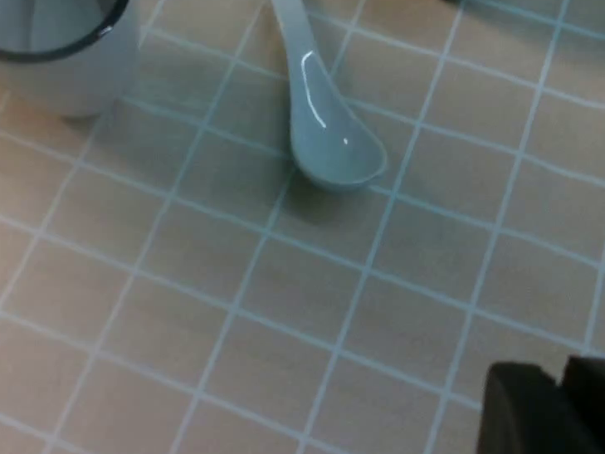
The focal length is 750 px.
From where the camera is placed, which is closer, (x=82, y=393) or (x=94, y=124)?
(x=82, y=393)

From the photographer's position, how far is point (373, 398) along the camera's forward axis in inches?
12.55

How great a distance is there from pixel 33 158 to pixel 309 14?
0.506 ft

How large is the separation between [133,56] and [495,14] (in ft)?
0.605

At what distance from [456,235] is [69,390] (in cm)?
18.3

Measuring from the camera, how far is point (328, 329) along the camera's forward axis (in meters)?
0.328

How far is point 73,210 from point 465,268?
0.180 metres

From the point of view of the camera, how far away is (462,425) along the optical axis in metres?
0.316

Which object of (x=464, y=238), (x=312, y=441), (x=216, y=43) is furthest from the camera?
(x=216, y=43)

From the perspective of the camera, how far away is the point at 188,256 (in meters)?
0.338

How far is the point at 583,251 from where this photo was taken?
1.127ft

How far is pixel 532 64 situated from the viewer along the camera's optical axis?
37.7 centimetres

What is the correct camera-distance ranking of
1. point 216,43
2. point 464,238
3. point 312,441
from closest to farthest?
point 312,441 → point 464,238 → point 216,43

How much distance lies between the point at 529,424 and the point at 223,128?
0.932ft

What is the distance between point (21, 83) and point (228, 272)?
0.118 m

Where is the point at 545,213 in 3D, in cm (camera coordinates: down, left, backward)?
(-0.6, -11.1, -34.9)

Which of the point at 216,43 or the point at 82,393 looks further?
the point at 216,43

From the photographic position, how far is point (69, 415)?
313 mm

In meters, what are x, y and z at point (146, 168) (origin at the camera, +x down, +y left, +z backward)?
(-0.028, 0.074, -0.352)

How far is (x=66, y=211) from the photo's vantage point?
1.127ft

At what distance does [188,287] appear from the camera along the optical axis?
13.10 inches

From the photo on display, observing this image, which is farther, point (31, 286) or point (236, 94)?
point (236, 94)

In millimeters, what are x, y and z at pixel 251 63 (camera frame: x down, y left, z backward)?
(-81, 25, -373)
